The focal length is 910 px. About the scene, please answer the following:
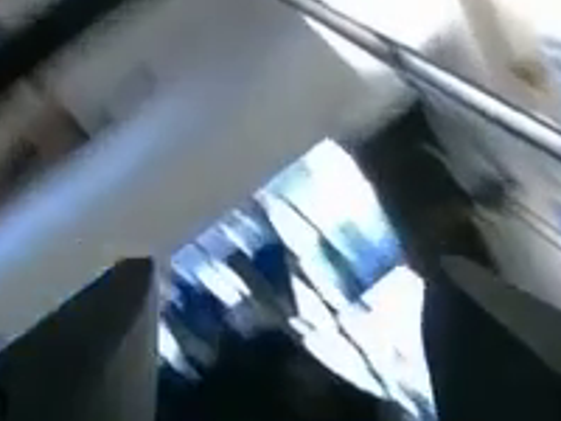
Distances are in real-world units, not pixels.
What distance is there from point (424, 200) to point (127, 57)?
193.7 centimetres

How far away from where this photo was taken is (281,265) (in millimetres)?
5191

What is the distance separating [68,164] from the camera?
15.778 feet

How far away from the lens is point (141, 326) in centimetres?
8.5

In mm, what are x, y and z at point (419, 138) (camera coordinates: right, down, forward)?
(807, -426, 5380)

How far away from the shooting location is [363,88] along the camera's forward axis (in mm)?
5136

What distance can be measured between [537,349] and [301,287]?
17.008 ft

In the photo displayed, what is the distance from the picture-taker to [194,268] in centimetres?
507.7

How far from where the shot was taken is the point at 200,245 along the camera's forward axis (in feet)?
16.574

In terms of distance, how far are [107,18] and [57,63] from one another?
0.045 meters

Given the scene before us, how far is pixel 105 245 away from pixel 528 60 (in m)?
2.358

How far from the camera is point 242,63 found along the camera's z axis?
493.2cm

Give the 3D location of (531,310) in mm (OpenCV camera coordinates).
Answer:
(24, 9, 89)

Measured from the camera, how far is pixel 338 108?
16.827ft

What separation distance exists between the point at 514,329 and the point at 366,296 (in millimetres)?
5259

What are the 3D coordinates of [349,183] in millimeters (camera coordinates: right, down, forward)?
(388, -160, 5271)

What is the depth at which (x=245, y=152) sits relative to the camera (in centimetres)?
500.8

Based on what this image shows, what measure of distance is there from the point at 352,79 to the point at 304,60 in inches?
11.44
